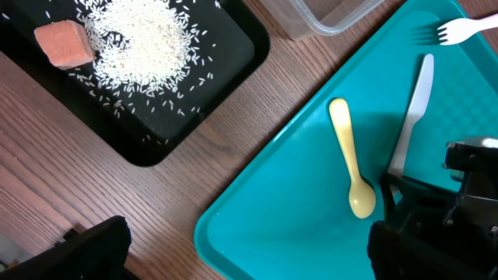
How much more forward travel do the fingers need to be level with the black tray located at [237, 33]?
About 0.223 m, forward only.
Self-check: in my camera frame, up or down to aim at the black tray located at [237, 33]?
Up, in its own frame.
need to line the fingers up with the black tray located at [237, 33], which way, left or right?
Left, I think.
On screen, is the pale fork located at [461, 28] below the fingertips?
No.
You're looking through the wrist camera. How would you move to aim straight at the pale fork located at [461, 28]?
Needs 0.229 m to the right and 0.062 m up to point at the pale fork located at [461, 28].
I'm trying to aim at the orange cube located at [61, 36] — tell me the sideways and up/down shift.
Slide 0.175 m to the left and 0.057 m up.
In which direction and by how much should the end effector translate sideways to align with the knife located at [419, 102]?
Approximately 0.205 m to the right.
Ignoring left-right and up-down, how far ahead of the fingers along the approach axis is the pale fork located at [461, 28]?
That'd be 0.227 m.
